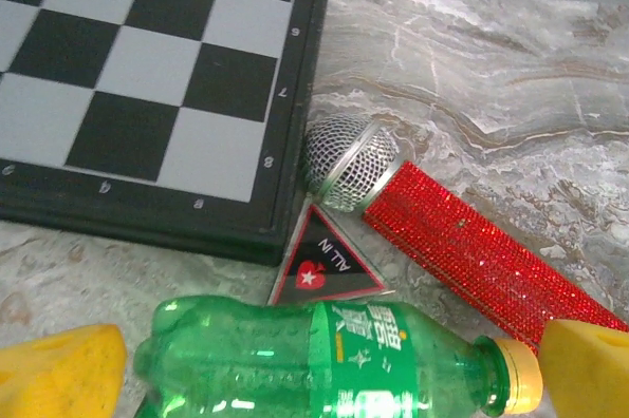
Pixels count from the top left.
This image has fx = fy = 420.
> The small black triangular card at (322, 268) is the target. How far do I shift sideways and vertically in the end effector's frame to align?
The sideways and vertical offset from the gripper's axis to the small black triangular card at (322, 268) is 0.1 inches left and 2.2 inches down.
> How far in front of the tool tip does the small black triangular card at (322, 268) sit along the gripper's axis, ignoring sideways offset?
The small black triangular card at (322, 268) lies ahead of the gripper tips, along the gripper axis, by 4.1 inches.
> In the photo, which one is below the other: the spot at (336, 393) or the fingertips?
In the photo, the spot at (336, 393) is below the fingertips.
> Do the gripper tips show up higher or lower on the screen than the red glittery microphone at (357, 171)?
The gripper tips are lower in the photo.
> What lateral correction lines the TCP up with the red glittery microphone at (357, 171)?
With respect to the gripper tips, the lateral displacement of the red glittery microphone at (357, 171) is 0.5 inches right.
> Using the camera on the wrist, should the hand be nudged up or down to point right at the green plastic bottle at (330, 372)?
In the wrist camera image, pointing straight at the green plastic bottle at (330, 372) requires the gripper to move down.
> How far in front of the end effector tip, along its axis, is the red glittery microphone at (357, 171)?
The axial distance from the jaws to the red glittery microphone at (357, 171) is 4.2 inches.
